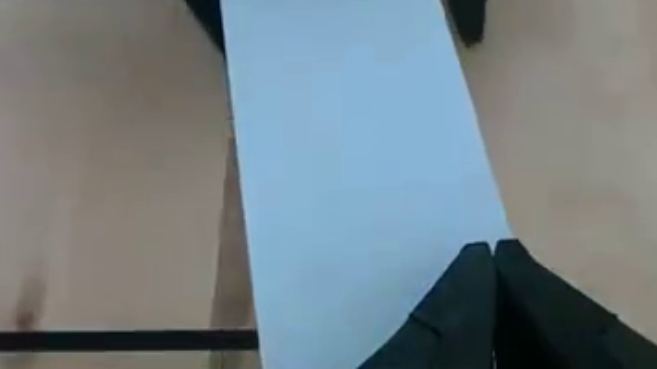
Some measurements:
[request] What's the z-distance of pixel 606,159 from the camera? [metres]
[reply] 0.158 m.
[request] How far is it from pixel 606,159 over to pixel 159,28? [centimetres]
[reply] 14.3 cm.
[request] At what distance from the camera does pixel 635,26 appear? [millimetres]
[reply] 171 mm.
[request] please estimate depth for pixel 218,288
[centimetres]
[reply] 16.5 cm.
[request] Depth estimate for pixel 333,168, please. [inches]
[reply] 4.9 in.
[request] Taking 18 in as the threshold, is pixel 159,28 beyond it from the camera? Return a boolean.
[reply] False
